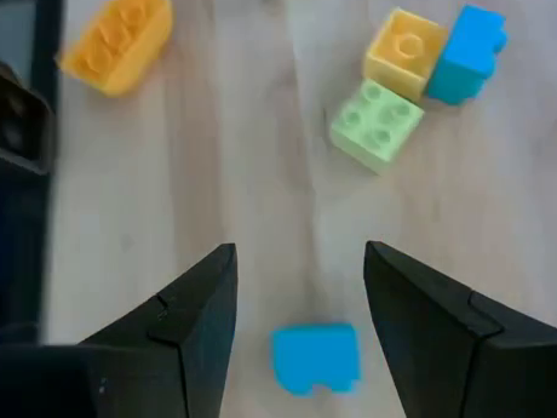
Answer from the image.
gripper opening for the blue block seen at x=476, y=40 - 0.02 m.
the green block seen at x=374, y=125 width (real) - 0.03 m.
